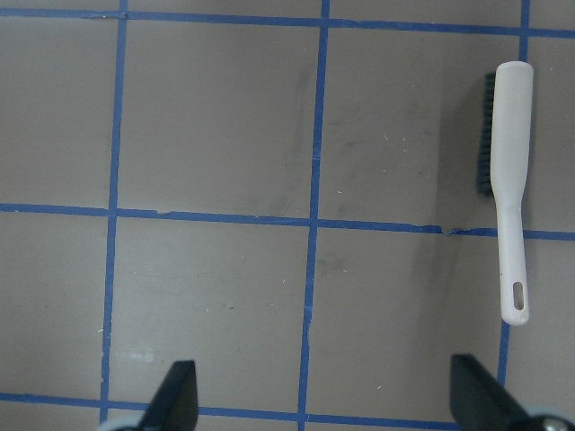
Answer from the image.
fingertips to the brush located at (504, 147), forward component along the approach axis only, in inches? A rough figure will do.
12 in forward.
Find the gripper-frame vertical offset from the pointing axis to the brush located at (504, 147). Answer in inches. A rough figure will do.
Move the gripper 4 in up.
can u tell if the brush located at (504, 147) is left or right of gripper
I'm going with right.
